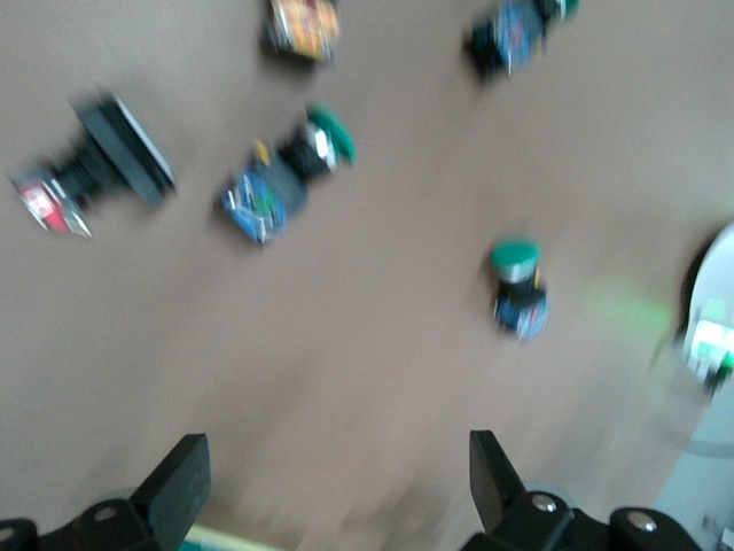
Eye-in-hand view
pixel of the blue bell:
not visible
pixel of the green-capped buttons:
column 520, row 288
